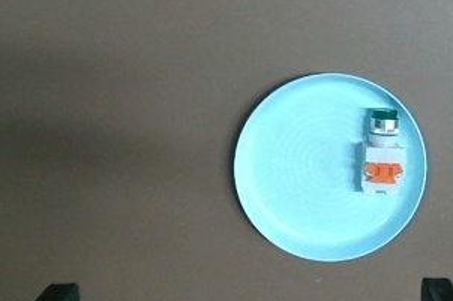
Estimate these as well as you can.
Q: Judging by the image, how wide do you think the light blue plate is?
A: 18.7cm
